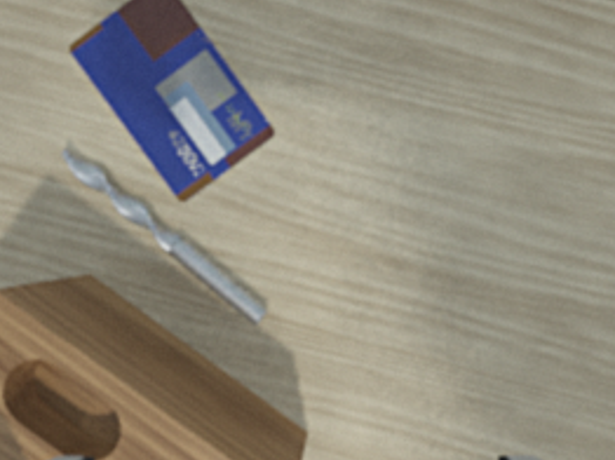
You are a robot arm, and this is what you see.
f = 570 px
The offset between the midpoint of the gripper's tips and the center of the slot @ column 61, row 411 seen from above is 8.7 centimeters.
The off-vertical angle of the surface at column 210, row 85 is 90°.
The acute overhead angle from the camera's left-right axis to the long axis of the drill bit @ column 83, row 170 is 40°.
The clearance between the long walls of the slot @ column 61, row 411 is 2.4 centimeters.
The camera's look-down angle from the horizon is 86°.
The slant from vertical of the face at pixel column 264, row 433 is 0°.
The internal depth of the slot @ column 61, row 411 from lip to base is 1.9 centimeters.
